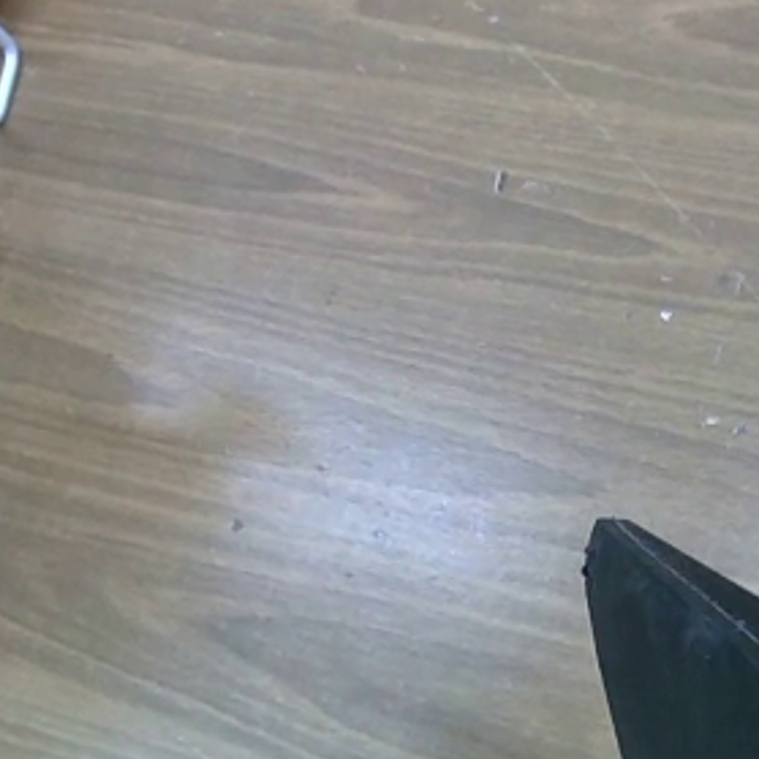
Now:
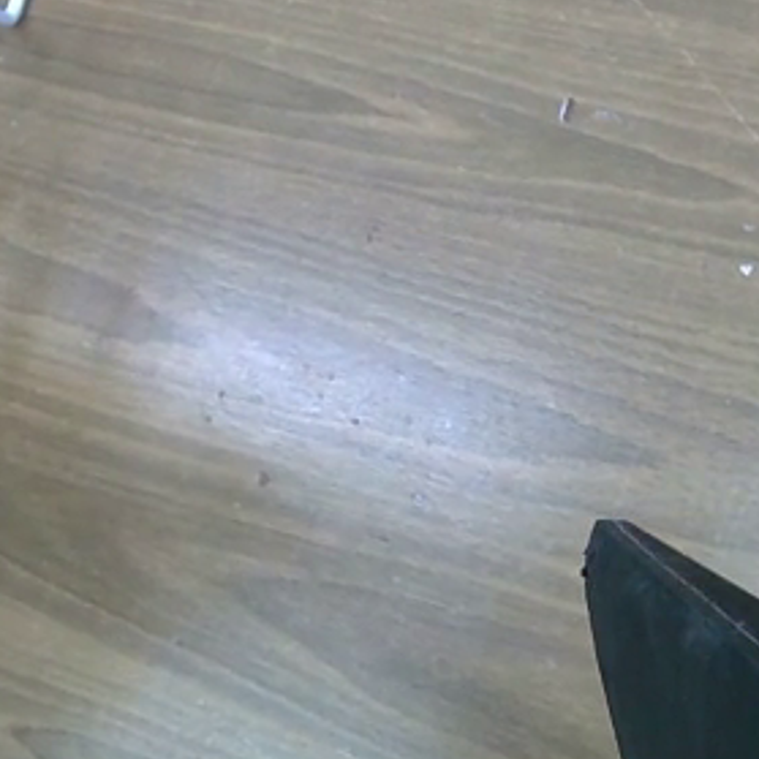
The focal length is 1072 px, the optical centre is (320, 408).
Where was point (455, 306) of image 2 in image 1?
[407, 359]
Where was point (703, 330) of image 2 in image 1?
[630, 371]
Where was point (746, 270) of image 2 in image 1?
[666, 316]
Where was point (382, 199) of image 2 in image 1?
[338, 267]
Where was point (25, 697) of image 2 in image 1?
[13, 744]
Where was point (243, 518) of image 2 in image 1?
[218, 562]
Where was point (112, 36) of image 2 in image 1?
[90, 131]
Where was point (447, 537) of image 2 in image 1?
[407, 570]
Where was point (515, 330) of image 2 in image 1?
[462, 378]
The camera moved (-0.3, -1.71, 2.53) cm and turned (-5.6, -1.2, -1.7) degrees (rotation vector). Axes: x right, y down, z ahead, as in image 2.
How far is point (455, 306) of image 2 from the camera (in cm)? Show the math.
Same point in image 1: (407, 359)
Lens distortion: small
With the camera's turn undone = (407, 359) rotated by (5.6, 1.2, 1.7) degrees = (434, 256)
Parallax in y = 256 − 306 = -50 px
Pixels from centre = 256 − 408 = -152 px
Depth = (focal length × move down − pixels from centre × move ahead) / parallax = (1072 × (-1.71) − (-152) × 2.53) / (-50) = (-1833.12 − (-384.56)) / (-50) = -1448.56 / (-50) = 29.0 cm
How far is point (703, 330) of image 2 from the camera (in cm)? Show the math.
Same point in image 1: (630, 371)
Lens distortion: small
With the camera's turn undone = (630, 371) rotated by (5.6, 1.2, 1.7) degrees = (660, 275)
Parallax in y = 275 − 330 = -55 px
Pixels from centre = 275 − 408 = -133 px
Depth = (focal length × move down − pixels from centre × move ahead) / parallax = (1072 × (-1.71) − (-133) × 2.53) / (-55) = (-1833.12 − (-336.49)) / (-55) = -1496.63 / (-55) = 27.2 cm
